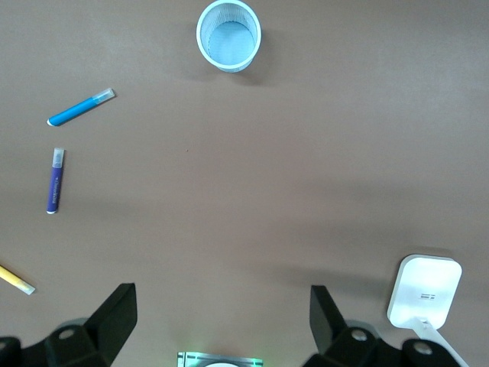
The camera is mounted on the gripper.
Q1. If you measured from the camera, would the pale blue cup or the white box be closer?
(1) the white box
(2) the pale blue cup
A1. 2

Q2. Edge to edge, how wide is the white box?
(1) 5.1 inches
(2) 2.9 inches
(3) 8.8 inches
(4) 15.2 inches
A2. 1

